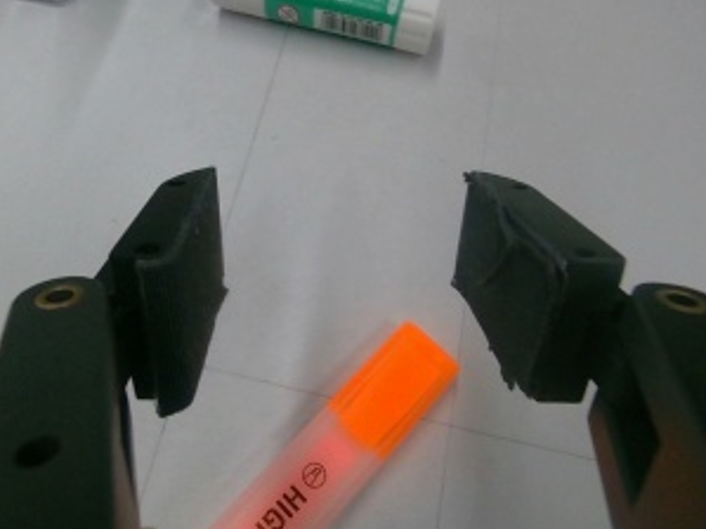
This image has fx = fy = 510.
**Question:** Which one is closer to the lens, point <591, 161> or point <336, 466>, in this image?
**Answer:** Point <336, 466>.

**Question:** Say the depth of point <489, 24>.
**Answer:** 23.2cm.

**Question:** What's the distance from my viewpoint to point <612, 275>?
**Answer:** 8.3cm.

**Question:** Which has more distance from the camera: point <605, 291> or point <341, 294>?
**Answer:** Point <341, 294>.

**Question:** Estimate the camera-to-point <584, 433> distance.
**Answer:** 17.6cm.

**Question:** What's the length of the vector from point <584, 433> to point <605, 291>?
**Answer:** 11.0cm.

